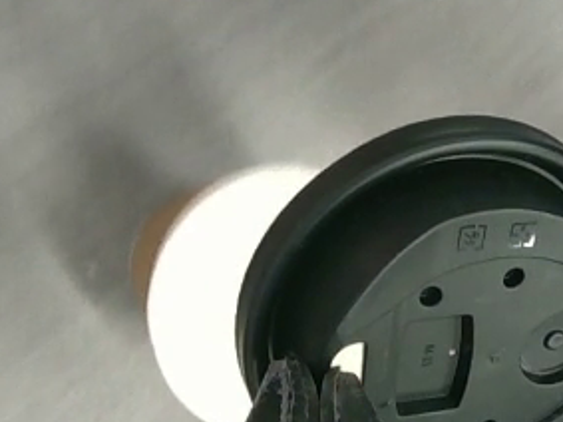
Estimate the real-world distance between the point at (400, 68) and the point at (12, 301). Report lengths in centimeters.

Around 19.9 cm.

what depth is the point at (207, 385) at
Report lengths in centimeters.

Around 24.9 cm.

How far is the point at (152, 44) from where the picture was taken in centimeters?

Around 32.6 cm.

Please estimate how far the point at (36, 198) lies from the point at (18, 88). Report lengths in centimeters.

Around 4.2 cm.

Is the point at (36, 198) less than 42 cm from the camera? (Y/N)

Y.

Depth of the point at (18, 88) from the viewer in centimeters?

Around 30.8 cm.

